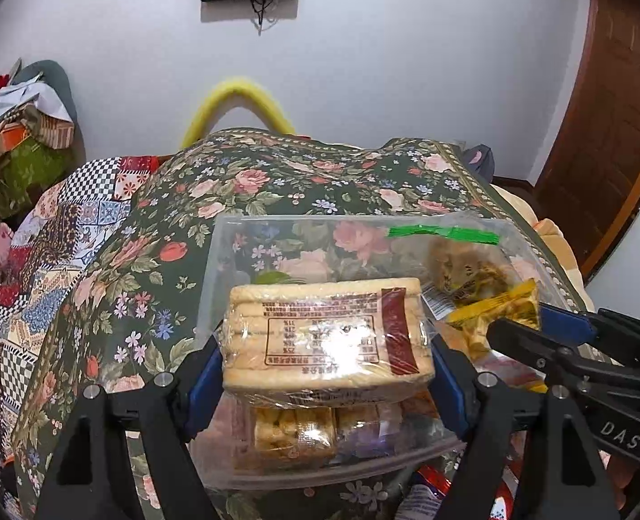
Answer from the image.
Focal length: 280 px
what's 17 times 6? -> 17 times 6 is 102.
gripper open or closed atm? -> It's partly open, with the fingers spread to the width of a food pack.
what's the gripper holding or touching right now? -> It has the clear-wrapped pack of pale, stick-like food between its blue-padded fingers.
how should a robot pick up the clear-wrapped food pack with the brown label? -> Grip it gently by the sides with low force so the contents don't get crushed.
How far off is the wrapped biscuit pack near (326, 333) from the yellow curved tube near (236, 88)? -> 1292 mm
